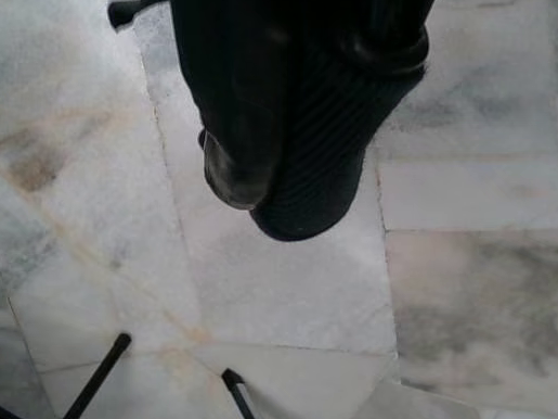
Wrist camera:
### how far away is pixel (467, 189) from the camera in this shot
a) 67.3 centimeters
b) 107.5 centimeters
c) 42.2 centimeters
a) 67.3 centimeters

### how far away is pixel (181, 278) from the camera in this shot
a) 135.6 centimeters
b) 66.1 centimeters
b) 66.1 centimeters

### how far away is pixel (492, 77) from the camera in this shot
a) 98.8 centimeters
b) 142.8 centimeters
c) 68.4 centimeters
c) 68.4 centimeters

